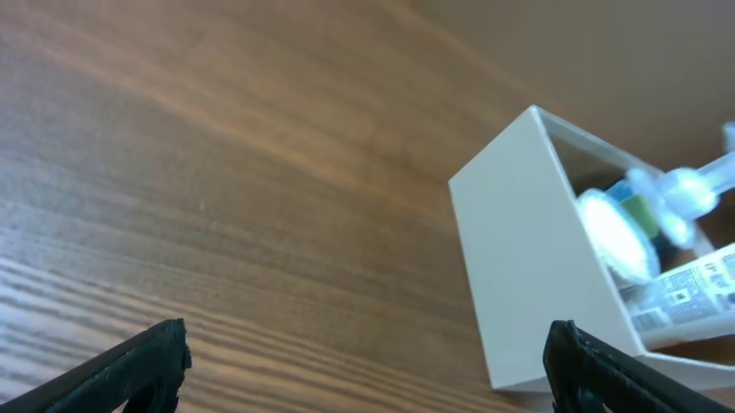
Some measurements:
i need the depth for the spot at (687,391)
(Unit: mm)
61 millimeters or so.
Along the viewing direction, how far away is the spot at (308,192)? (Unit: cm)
26.5 centimeters or so.
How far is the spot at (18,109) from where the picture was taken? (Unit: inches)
It's roughly 7.8 inches from the lens.
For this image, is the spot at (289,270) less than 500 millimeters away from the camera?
Yep.
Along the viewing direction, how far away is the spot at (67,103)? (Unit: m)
I'd estimate 0.213 meters.
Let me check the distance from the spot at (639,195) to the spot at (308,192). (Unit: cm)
It's about 27.8 centimeters.
